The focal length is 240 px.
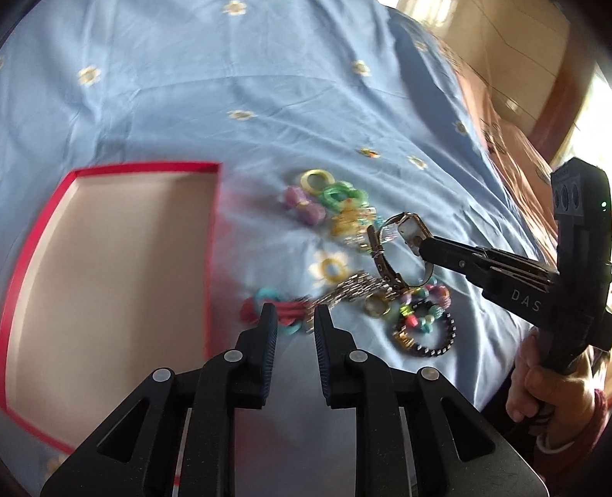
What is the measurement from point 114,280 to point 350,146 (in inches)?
14.35

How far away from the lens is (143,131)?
10.84 inches

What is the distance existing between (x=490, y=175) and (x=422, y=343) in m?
0.590

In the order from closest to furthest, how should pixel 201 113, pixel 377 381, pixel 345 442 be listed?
1. pixel 377 381
2. pixel 345 442
3. pixel 201 113

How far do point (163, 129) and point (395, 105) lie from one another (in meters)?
0.523

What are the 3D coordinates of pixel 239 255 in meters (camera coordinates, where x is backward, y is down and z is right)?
(-0.204, 0.006, -0.058)

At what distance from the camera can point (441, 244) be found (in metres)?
0.157

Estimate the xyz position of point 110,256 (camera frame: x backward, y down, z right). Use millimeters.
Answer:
(-165, 7, -180)

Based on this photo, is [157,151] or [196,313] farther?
[157,151]

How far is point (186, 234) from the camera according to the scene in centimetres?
20.1

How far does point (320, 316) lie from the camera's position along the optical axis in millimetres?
108

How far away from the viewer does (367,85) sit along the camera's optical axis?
0.460 metres

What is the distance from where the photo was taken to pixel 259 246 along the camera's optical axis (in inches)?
8.47

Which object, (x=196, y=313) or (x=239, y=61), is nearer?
(x=196, y=313)

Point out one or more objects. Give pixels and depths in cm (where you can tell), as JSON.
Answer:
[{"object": "red clip", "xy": [290, 309], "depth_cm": 17.3}, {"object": "teal ring", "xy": [267, 296]}]

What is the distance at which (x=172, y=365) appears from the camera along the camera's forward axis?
13.3 centimetres

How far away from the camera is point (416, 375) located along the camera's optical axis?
0.068 m

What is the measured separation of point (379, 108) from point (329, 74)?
144mm
